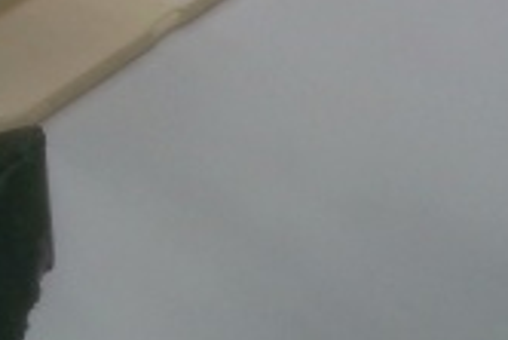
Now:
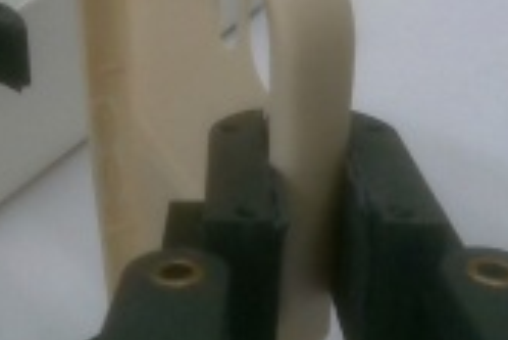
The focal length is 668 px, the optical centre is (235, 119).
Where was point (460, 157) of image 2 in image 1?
[207, 13]
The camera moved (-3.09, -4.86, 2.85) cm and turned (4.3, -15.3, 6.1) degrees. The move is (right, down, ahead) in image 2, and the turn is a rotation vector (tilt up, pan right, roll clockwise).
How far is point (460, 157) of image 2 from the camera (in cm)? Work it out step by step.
Match in image 1: (207, 13)
Lens distortion: small
Corrected for the turn = (207, 13) rotated by (-4.3, 15.3, -6.1) degrees = (378, 56)
Parallax in y = 56 − 157 = -101 px
Pixels from centre = 56 − 119 = -63 px
Depth = (focal length × move down − pixels from centre × move ahead) ÷ parallax = (668 × (-4.86) − (-63) × 2.85) ÷ (-101) = (-3246.48 − (-179.55)) ÷ (-101) = -3066.93 ÷ (-101) = 30.4 cm
